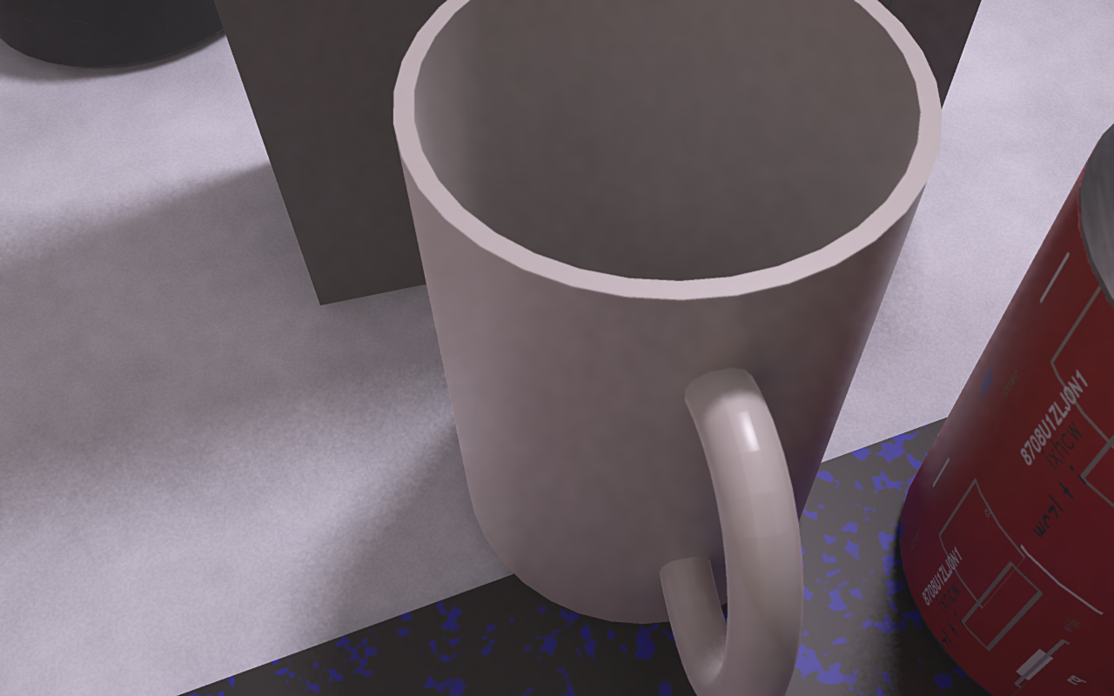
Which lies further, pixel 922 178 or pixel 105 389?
pixel 105 389

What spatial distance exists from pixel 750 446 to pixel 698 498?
1.68 inches

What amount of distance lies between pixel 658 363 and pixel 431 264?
39 millimetres

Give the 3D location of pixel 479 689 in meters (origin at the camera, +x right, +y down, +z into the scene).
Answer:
(-0.016, 0.071, 0.211)

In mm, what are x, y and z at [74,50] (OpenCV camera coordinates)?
(-153, -94, 324)

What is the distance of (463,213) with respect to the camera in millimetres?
137

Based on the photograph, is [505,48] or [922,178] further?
[505,48]

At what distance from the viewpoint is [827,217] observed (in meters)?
0.19

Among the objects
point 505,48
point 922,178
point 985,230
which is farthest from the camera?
point 985,230

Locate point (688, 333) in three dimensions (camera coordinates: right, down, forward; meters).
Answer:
(0.017, -0.002, 0.133)

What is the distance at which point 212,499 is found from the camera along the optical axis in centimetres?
24.2

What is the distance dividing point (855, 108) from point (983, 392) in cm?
5.3

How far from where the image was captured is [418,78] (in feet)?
0.50

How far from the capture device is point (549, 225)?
8.71 inches

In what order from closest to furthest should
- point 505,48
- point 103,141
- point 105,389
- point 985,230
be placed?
point 505,48, point 105,389, point 985,230, point 103,141

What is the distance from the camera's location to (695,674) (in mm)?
176

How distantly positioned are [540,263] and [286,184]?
12.5 centimetres

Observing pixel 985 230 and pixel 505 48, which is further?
pixel 985 230

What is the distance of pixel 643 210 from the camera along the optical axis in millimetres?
225

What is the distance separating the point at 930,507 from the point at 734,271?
0.215ft

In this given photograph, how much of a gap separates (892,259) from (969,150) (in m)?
0.18

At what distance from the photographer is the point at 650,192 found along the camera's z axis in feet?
0.72

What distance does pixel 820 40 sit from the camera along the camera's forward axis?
172 millimetres
